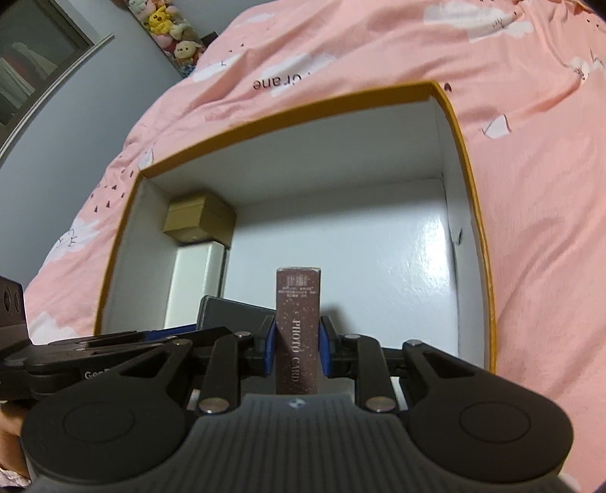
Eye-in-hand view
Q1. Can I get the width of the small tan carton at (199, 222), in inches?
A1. 2.3 in.

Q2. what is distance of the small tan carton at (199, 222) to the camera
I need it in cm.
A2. 27.7 cm.

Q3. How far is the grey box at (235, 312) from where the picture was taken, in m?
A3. 0.212 m.

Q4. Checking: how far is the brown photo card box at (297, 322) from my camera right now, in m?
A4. 0.132 m.

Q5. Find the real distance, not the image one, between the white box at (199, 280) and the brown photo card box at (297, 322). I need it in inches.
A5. 7.4 in.

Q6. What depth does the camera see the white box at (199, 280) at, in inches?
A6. 11.4 in.

